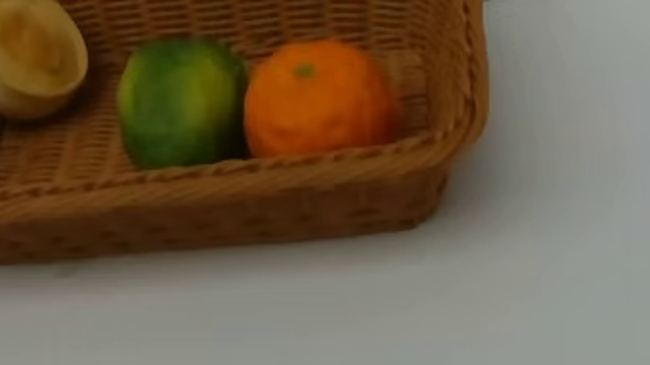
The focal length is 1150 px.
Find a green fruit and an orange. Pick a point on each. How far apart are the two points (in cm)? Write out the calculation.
Green fruit: pixel (182, 102), depth ≈ 53.9 cm
Orange: pixel (322, 98), depth ≈ 52.4 cm
Offset in the image plane ≈ 6.6 cm
Depth offset = 53.9 - 52.4 = 1.5 cm
Total distance = √(offset in the image plane² + depth offset²) = √(6.6² + 1.5²) = 6.8 cm
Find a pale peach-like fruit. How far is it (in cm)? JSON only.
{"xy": [18, 50], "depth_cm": 60.5}
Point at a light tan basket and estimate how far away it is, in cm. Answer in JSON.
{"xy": [167, 220], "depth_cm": 53.5}
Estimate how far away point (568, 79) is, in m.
0.620
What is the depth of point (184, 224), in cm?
54.0
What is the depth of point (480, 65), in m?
0.532
